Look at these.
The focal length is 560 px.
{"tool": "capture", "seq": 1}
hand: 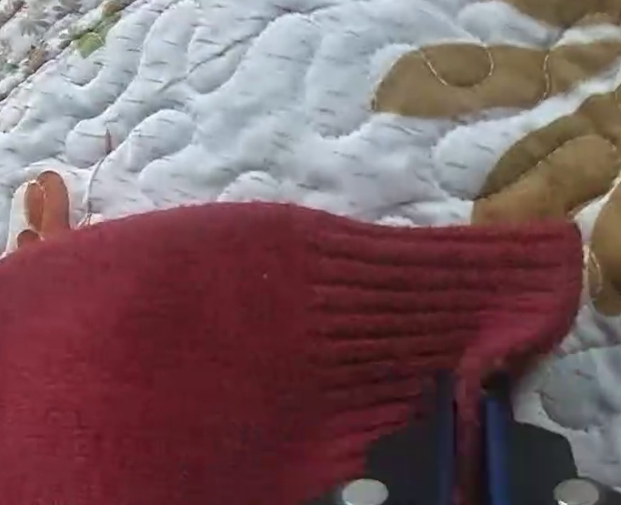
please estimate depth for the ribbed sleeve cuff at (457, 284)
10.4cm
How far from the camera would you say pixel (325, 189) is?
11.9cm
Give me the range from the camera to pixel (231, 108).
12.5cm
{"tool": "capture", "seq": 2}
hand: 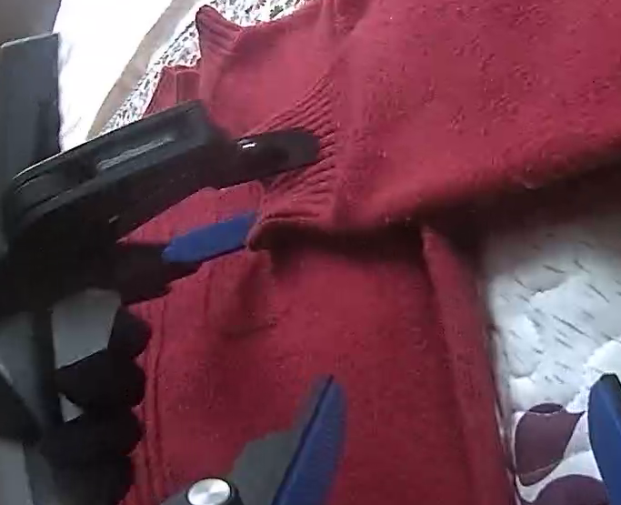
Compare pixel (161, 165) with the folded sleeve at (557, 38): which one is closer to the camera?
The folded sleeve at (557, 38)
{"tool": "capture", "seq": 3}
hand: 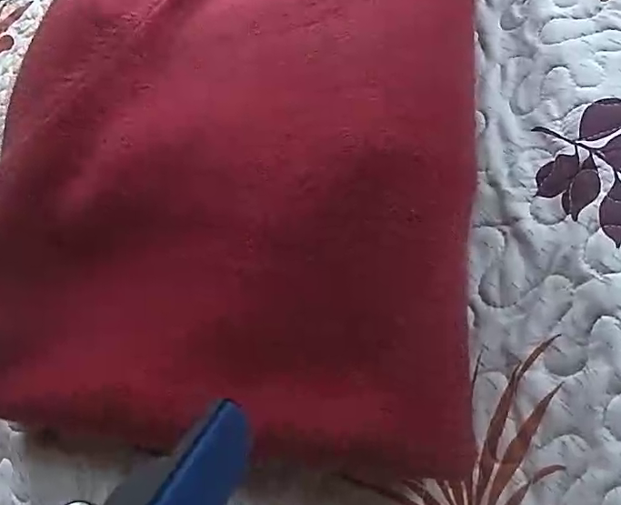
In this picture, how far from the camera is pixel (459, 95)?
20.4cm
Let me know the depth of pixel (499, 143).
24.5cm
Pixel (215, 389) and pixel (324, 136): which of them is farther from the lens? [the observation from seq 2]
Pixel (215, 389)
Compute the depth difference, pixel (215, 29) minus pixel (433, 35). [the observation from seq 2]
20.0cm
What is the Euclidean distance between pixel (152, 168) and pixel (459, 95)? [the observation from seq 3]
12.8cm
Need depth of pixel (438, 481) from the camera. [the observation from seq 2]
17.5cm
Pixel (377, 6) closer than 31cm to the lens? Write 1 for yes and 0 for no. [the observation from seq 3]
1
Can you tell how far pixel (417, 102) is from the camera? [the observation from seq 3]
19.9cm
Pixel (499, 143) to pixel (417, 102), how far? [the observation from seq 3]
6.7cm
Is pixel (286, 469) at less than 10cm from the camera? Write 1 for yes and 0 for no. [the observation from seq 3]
0
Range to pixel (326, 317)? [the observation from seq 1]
10.8cm
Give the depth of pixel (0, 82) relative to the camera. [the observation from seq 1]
15.1cm
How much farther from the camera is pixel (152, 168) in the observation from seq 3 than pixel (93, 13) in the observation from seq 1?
8.3cm
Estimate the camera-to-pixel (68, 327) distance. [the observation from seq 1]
11.1cm
